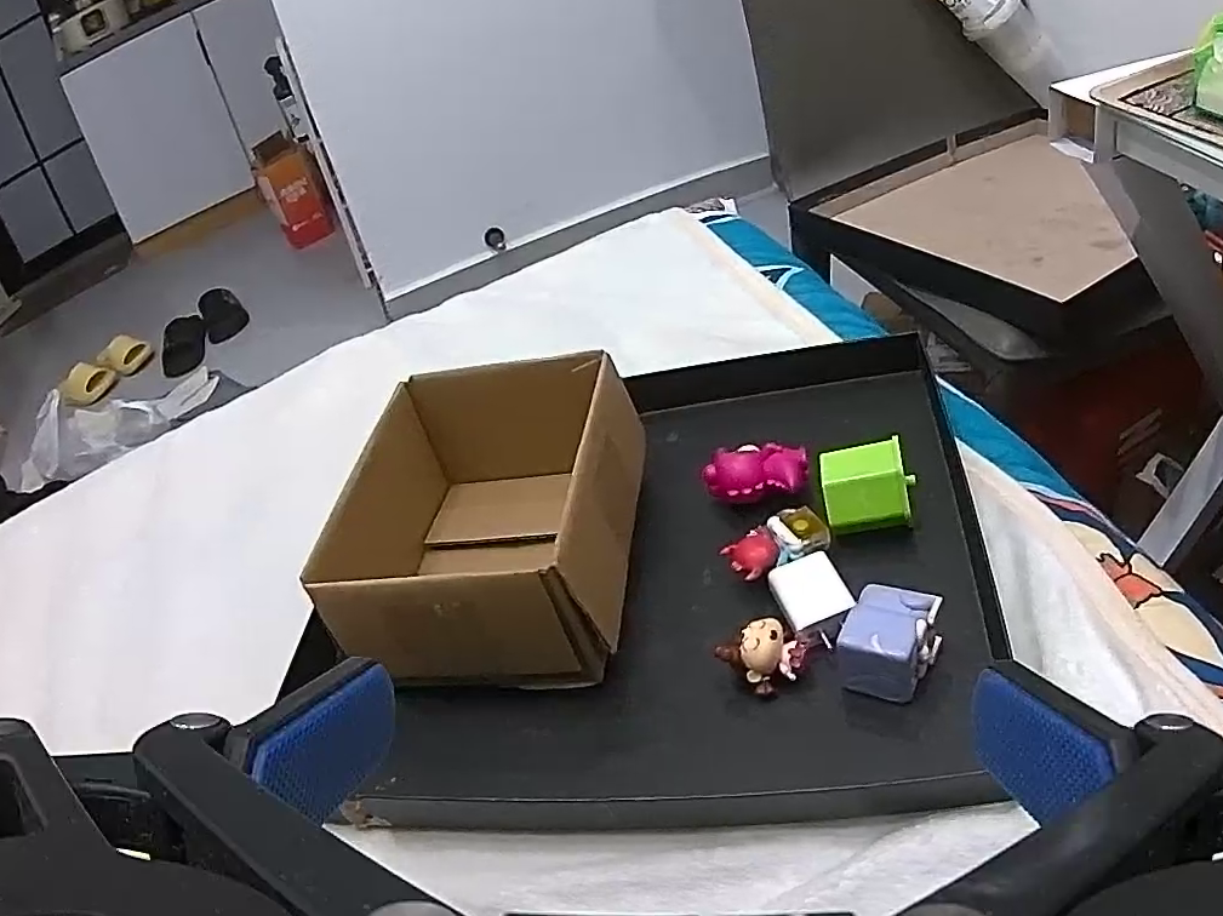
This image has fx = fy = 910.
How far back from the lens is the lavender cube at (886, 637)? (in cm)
The depth is 43.5cm.

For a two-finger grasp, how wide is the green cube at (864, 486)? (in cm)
About 5.6cm, judging by the image.

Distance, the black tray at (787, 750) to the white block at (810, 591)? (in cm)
9.3cm or so.

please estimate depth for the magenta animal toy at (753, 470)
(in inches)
22.4in from the camera.

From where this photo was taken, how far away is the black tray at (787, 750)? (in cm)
Estimated at 44.5cm.

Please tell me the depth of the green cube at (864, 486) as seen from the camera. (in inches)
Somewhere near 20.4in.

